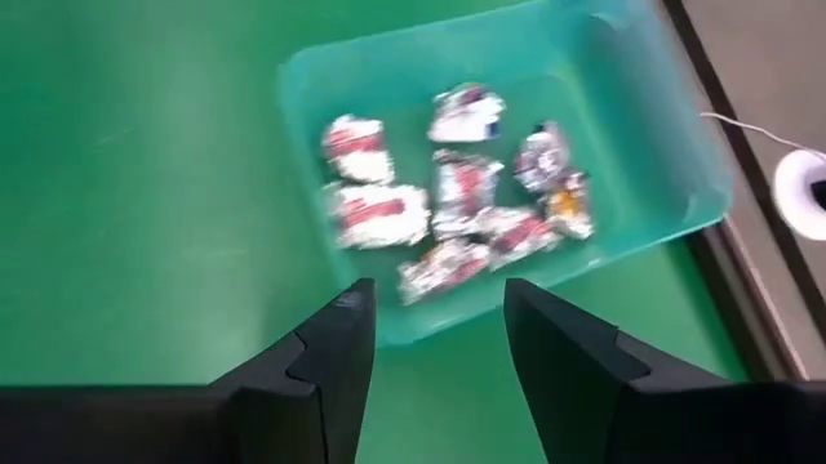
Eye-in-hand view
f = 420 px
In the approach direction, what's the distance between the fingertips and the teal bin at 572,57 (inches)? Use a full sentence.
The approach-axis offset between the TCP and the teal bin at 572,57 is 6.7 in.

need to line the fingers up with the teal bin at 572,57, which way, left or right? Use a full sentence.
Compared with the jaws, the teal bin at 572,57 is off to the right.

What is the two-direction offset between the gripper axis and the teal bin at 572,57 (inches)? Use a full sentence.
The in-plane displacement from the gripper axis to the teal bin at 572,57 amounts to 3.3 in to the right and 2.6 in up.

